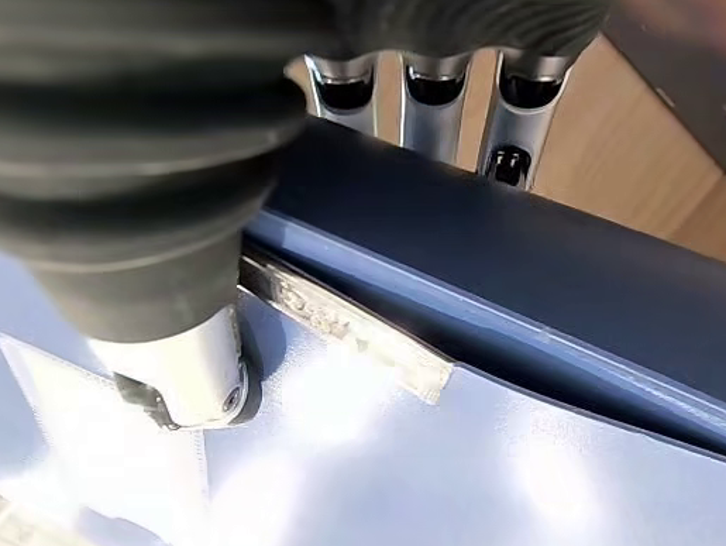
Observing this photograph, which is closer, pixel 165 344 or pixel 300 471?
pixel 165 344

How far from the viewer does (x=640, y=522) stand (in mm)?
98

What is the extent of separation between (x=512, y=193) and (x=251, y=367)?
0.077m

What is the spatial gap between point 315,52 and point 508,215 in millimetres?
51

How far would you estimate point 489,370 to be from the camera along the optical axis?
0.091 m

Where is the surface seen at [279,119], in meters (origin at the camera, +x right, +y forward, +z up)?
(-0.014, 0.072, 0.025)

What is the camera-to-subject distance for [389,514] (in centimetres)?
13.3

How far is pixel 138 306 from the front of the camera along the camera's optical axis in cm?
8.1

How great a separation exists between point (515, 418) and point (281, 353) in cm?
5.4

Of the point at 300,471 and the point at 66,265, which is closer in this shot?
the point at 66,265

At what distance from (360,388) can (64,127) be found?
7.7 centimetres

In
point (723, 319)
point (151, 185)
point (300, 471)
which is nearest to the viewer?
point (151, 185)

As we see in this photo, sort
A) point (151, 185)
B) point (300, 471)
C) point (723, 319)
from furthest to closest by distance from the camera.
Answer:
point (300, 471) → point (723, 319) → point (151, 185)

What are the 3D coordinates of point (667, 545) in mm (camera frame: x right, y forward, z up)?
(66, 99, -59)

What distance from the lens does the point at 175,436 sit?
5.64 inches

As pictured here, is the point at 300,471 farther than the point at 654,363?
Yes

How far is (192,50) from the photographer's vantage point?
5.4 centimetres

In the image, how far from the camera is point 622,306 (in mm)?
89

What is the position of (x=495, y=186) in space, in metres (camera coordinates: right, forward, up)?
(0.030, 0.102, 0.020)

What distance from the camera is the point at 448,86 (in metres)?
0.126

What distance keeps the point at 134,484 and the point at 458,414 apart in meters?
0.142

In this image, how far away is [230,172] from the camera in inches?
3.02
